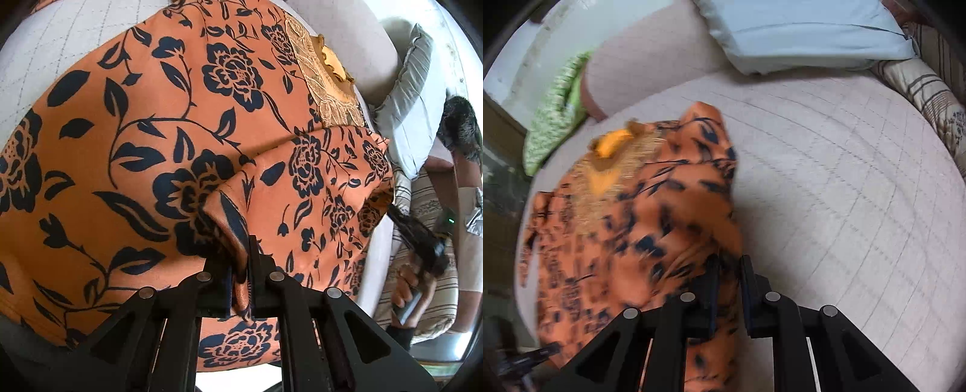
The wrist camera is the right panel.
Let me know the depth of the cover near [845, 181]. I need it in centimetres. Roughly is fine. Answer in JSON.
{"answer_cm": 15}
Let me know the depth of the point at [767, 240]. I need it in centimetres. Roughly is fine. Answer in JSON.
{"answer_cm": 15}
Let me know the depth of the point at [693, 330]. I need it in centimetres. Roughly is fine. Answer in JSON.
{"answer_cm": 6}
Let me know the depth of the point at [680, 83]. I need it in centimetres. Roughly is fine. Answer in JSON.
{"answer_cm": 34}
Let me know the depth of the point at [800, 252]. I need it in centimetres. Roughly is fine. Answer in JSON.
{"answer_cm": 14}
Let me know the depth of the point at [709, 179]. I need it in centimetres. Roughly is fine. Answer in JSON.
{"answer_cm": 13}
